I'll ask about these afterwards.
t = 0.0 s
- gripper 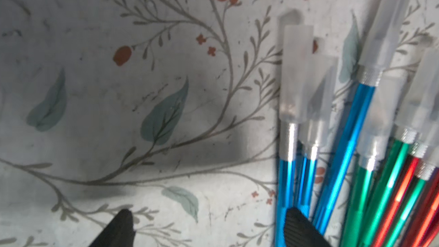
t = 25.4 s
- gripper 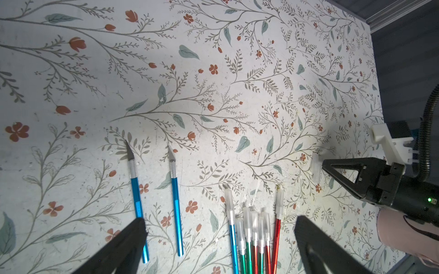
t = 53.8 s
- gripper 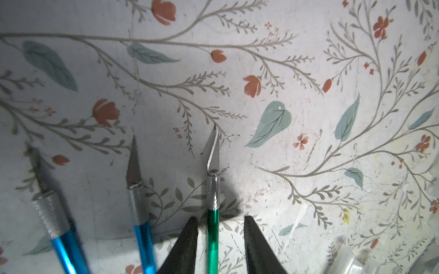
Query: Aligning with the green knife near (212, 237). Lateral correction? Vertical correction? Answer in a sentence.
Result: To center the green knife near (212, 237) on the tool axis, the gripper moves 0.4 cm to the left and 0.8 cm down.
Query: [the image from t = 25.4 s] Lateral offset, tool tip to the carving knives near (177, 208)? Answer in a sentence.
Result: To line the gripper up with the carving knives near (177, 208), it needs to move 5.4 cm to the left.
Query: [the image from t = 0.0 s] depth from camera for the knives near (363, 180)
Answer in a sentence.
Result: The knives near (363, 180) are at a depth of 12.6 cm.
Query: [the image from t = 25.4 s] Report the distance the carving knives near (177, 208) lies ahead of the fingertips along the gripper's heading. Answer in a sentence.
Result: Only counting the approach direction, the carving knives near (177, 208) are forward of the fingertip plane by 7.6 cm.
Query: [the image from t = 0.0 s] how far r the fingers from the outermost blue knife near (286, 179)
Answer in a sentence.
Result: The straight-line distance between the gripper tips and the outermost blue knife near (286, 179) is 4.6 cm.
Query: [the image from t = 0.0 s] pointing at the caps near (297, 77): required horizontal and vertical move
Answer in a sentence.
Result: In the plane perpendicular to the gripper's axis, the tool must move to align with the caps near (297, 77) by 4.1 cm to the right and 4.6 cm up.
